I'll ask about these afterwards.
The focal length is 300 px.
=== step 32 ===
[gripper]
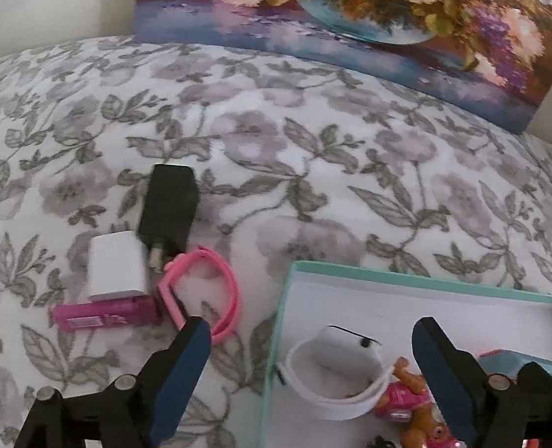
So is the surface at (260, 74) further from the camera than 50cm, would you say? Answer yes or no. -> no
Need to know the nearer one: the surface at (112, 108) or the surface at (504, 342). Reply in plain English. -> The surface at (504, 342) is nearer.
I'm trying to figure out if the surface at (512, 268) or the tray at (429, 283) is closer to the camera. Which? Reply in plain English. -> The tray at (429, 283) is nearer.
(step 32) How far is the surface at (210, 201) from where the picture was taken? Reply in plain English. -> I'd estimate 23.2cm.
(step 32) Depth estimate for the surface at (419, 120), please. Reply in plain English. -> It's 31.5cm away.
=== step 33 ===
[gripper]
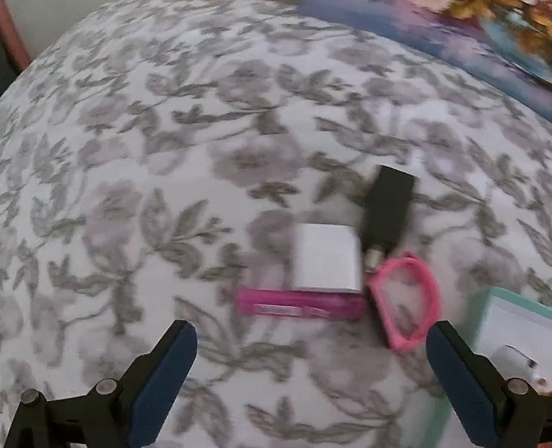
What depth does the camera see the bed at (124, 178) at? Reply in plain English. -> Around 25.0cm.
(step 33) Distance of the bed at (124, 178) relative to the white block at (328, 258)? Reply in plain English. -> Roughly 19.4cm in a straight line.
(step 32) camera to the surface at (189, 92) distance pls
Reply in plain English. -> Around 29.8cm.
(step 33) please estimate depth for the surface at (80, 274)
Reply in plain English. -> It's 21.5cm away.
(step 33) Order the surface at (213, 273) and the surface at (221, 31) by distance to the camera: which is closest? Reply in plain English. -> The surface at (213, 273) is closest.
